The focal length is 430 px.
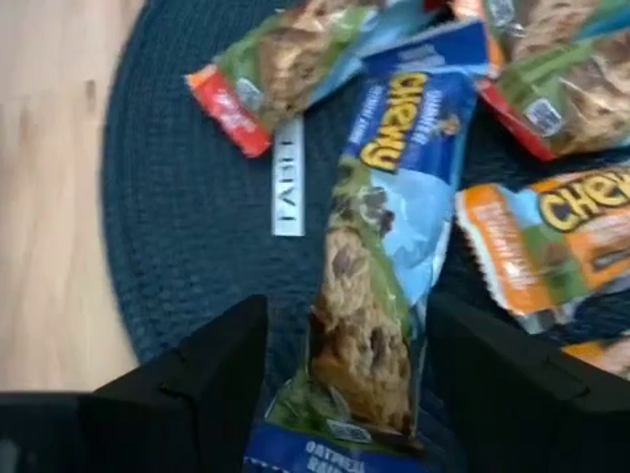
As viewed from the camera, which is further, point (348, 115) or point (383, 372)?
point (348, 115)

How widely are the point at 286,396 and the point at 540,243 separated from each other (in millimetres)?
77

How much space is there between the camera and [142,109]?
0.160 meters

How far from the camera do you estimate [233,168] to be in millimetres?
146

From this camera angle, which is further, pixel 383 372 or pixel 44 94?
pixel 44 94

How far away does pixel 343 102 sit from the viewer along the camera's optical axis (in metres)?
0.153

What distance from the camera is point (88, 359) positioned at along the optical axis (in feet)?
0.416

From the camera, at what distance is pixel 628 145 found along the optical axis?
12.7cm

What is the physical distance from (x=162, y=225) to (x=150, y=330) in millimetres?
34

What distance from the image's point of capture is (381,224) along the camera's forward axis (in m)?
0.116

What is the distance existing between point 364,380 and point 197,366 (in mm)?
48

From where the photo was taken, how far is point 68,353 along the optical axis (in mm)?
128

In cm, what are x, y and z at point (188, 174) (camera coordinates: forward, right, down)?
(14.7, -4.4, -2.1)

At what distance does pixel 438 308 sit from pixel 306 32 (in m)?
0.098

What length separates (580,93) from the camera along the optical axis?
12.5 centimetres

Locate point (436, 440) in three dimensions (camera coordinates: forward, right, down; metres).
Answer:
(0.108, 0.031, 0.052)

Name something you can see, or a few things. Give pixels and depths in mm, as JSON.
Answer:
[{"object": "blue-wrapped bar", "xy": [387, 264], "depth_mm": 111}]
